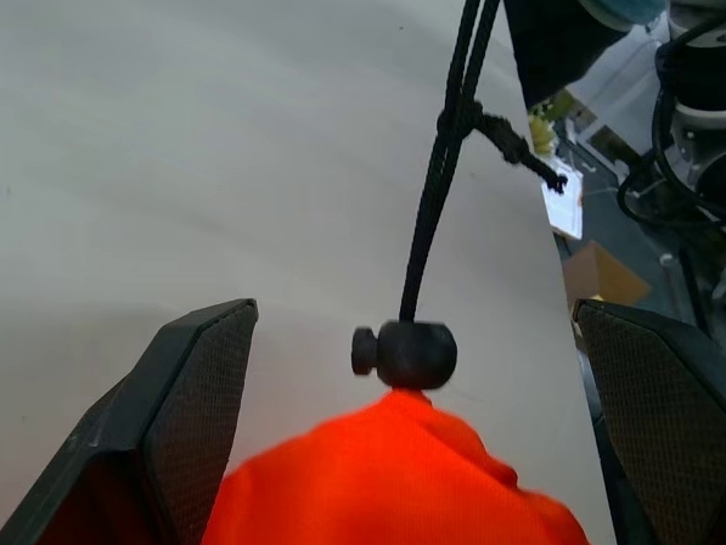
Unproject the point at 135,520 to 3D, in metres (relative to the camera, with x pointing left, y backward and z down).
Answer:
(0.029, -0.061, 0.032)

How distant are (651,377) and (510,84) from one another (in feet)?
1.091

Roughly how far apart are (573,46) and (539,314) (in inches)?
32.53

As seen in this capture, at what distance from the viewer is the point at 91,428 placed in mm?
60

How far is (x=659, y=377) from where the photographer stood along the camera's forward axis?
7.3 cm

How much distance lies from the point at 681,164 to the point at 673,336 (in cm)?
27.9

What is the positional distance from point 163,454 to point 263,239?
11.4 cm

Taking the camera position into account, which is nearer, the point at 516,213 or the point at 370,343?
the point at 370,343

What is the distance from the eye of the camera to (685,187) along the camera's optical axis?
292 millimetres

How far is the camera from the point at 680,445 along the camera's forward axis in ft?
0.223

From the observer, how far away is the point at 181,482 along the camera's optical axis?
0.216 ft

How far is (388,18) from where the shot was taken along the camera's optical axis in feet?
1.070

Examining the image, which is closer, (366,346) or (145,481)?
(145,481)

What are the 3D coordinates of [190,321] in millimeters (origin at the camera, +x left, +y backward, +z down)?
(29, -82, 8)

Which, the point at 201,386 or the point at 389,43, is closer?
the point at 201,386

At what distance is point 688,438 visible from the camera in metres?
0.066

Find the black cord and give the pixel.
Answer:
[439,183]

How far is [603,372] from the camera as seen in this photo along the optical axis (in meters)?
0.091
